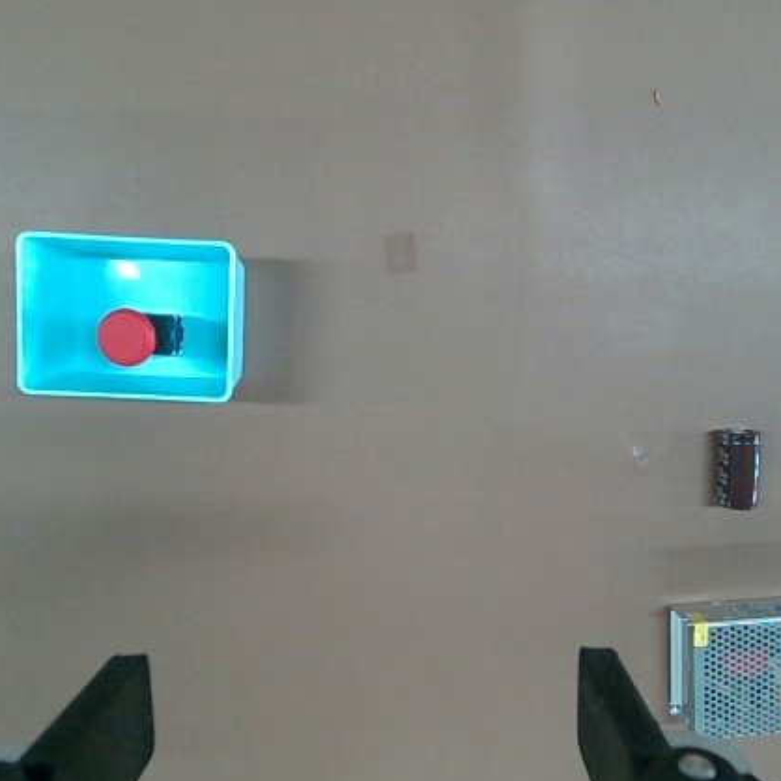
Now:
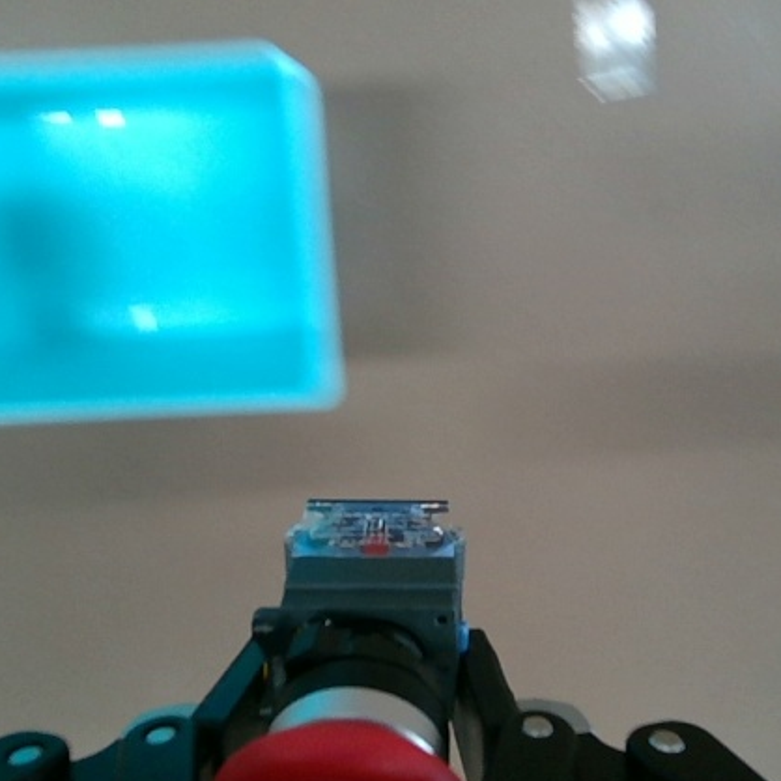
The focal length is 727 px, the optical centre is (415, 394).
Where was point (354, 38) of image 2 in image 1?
[266, 235]
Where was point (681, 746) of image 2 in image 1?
on the gripper
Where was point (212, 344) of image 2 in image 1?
[173, 380]
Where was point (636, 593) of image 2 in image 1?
[408, 561]
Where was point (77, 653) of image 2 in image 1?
[58, 570]
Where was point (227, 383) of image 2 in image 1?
[177, 391]
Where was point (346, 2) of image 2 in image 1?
[264, 219]
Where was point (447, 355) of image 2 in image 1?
[301, 400]
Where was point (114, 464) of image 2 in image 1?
[106, 446]
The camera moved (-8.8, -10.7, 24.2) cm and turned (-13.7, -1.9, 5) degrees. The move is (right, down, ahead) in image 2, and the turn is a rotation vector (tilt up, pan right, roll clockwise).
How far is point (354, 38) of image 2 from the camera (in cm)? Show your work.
Match in image 1: (266, 235)
Lens distortion: small
Corrected for the turn = (266, 235) rotated by (13.7, 1.9, -5) degrees = (257, 55)
Shift in x = 257 - 354 = -97 px
Pixels from centre = 257 - 415 = -158 px
Depth = (focal length * move right - pixels from centre * move ahead) / shift = (727 * (-8.8) - (-158) * 24.2) / (-97) = (-6397.6 - (-3823.6)) / (-97) = -2574 / (-97) = 26.5 cm
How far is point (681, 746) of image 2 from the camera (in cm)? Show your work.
Match in image 1: it moves with the camera, so can't triangulate
Depth ~ 10.8 cm
